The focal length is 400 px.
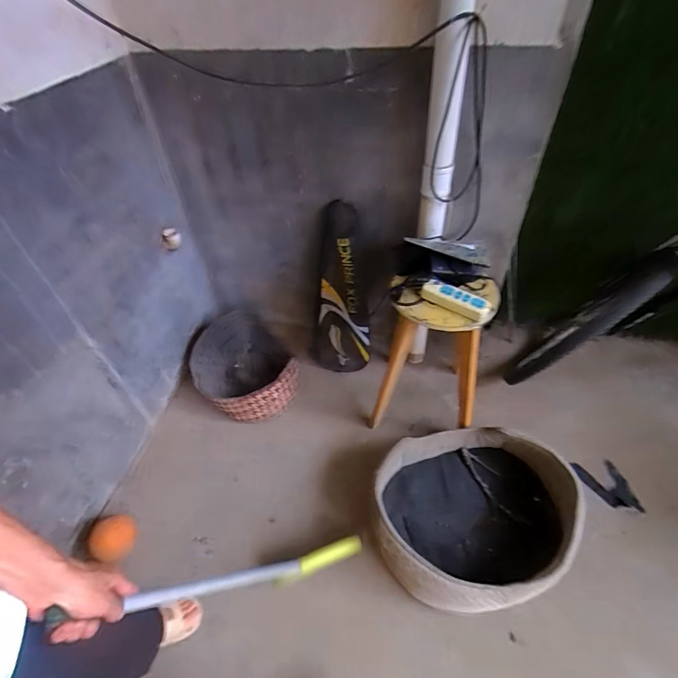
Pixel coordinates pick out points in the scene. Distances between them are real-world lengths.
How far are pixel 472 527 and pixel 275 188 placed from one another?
1.220m

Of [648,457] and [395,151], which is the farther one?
[648,457]

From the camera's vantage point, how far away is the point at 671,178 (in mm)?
1061

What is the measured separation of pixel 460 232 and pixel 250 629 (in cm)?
123.4

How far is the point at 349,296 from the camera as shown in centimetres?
140.2

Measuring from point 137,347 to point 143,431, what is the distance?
0.982 ft

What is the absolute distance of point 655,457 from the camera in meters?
1.200

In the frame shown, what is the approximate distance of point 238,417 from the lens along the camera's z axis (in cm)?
141.2

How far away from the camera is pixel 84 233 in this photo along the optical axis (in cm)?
105.4

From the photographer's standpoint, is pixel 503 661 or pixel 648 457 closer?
pixel 503 661

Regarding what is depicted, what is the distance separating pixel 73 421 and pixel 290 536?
68.8cm

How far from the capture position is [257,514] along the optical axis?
1228 millimetres

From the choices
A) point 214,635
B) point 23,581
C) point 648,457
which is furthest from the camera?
point 648,457

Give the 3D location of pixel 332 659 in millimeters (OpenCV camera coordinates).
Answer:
(-15, 807, 1008)

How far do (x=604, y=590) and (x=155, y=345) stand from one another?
1.549 metres

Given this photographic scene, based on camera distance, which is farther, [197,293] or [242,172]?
[197,293]

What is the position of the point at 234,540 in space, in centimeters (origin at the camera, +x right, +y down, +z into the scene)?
(-30.8, 59.3, 118.1)

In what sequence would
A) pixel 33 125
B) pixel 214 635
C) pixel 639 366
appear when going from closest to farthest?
pixel 33 125 < pixel 214 635 < pixel 639 366

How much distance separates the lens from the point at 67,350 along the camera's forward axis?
41.69 inches

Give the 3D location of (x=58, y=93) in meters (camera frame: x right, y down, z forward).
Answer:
(-0.741, -0.648, 1.059)

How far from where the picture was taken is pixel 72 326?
3.481ft

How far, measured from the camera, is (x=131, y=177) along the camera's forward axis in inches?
48.50

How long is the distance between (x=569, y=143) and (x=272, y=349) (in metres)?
1.256
